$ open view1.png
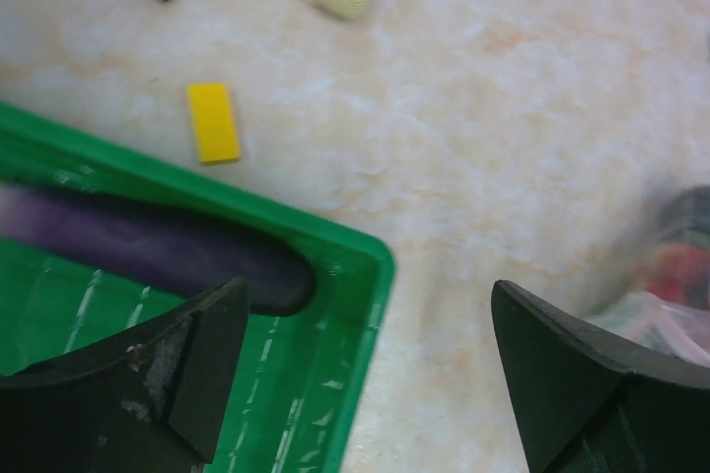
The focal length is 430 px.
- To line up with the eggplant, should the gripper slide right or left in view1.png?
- Left
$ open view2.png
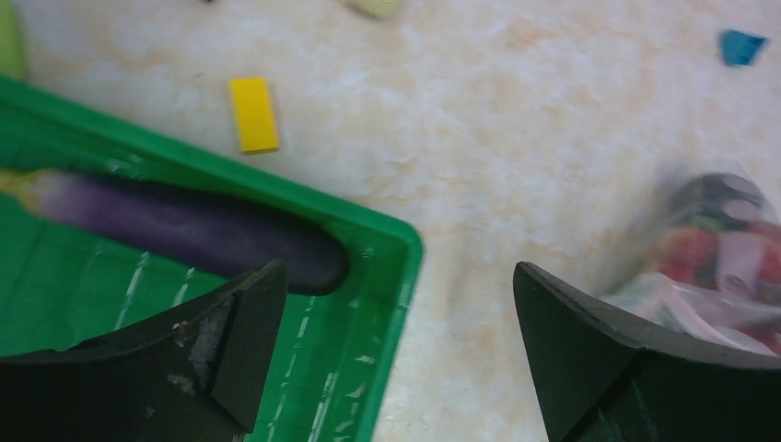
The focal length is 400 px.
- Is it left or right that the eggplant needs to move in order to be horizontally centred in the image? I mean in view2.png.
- Right
